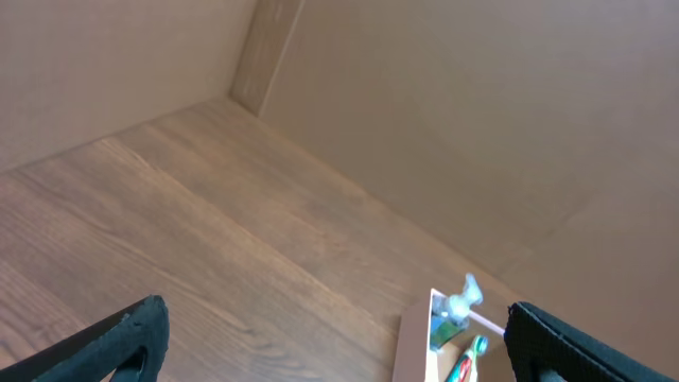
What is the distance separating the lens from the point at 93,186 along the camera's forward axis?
59.1 centimetres

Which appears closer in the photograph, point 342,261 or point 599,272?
point 342,261

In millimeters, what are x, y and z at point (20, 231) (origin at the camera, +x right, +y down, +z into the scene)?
(-456, 56, 486)

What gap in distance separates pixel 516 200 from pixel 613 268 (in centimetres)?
29.4

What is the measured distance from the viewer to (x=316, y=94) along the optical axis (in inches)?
35.09

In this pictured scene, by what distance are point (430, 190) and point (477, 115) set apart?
0.226 meters

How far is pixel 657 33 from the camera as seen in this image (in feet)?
2.012

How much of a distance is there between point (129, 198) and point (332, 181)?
0.480 m

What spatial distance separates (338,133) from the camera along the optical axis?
3.016ft

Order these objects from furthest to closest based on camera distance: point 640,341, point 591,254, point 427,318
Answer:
point 640,341
point 591,254
point 427,318

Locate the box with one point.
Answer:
(413, 340)

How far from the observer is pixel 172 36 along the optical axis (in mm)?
669

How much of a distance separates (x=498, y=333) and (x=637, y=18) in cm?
62.6

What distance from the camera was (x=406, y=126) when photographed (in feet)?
2.786

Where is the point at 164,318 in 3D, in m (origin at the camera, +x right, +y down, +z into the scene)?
(-0.048, 0.035, 0.094)

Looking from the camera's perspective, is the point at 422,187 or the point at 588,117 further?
the point at 422,187

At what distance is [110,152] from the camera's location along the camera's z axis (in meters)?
0.660

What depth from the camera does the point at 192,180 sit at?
2.310ft
